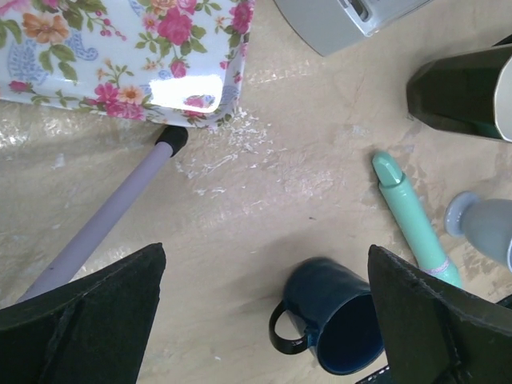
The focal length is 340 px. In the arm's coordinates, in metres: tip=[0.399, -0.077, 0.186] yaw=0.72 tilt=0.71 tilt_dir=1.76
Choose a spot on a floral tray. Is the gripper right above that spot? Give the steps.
Floral tray: at (131, 59)
Spot straight below the gripper: (195, 178)
Error right in the picture: about -0.043 m
Error up in the picture: about 0.095 m
Picture right, in the arm's axes = (cos(yaw), sin(yaw)) = (cos(0.72), sin(0.72)) = (0.752, 0.659)
Picture up, in the arm's axes = (-sin(yaw), cos(yaw)) = (-0.659, 0.752)
Move = error right * picture right + error up * picture up = -0.043 * (0.752, 0.659) + 0.095 * (-0.659, 0.752) = (-0.095, 0.043) m
New position = tip + move = (0.399, -0.077) + (-0.095, 0.043) = (0.304, -0.034) m
Distance to move = sqrt((-0.095)^2 + 0.043^2) = 0.104 m
Lined up (within 0.02 m)? 0.104 >= 0.02, so no
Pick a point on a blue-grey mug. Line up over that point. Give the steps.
Blue-grey mug: at (327, 300)
Spot straight below the gripper: (195, 178)
Error right in the picture: about 0.103 m
Error up in the picture: about -0.110 m
Picture right, in the arm's axes = (cos(yaw), sin(yaw)) = (cos(0.72), sin(0.72)) = (0.752, 0.659)
Picture up, in the arm's axes = (-sin(yaw), cos(yaw)) = (-0.659, 0.752)
Move = error right * picture right + error up * picture up = 0.103 * (0.752, 0.659) + (-0.110) * (-0.659, 0.752) = (0.150, -0.015) m
New position = tip + move = (0.399, -0.077) + (0.150, -0.015) = (0.549, -0.092) m
Distance to move = sqrt(0.150^2 + (-0.015)^2) = 0.151 m
Lined up before moving (within 0.02 m)? 0.151 >= 0.02, so no
